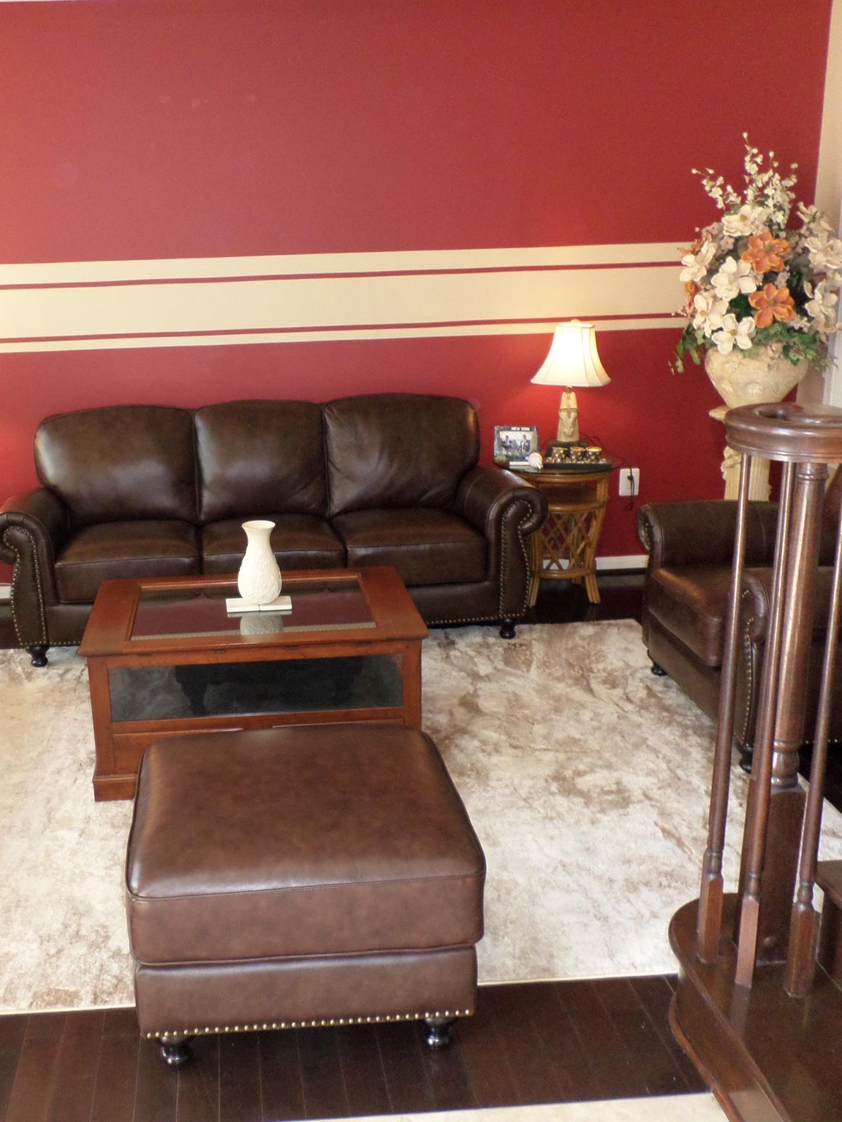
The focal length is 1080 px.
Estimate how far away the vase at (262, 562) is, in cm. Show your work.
Opposite edges: (259, 519), (259, 605)
True span ~ 27.7 cm
Span in pixels = 605 - 519 = 86 px
Distance = focal length * true span / span in pixels = 1080 * 27.7 / 86 = 347.9 cm
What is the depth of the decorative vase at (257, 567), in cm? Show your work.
Opposite edges: (259, 520), (259, 605)
True span ~ 27.5 cm
Span in pixels = 605 - 520 = 85 px
Distance = focal length * true span / span in pixels = 1080 * 27.5 / 85 = 349.4 cm
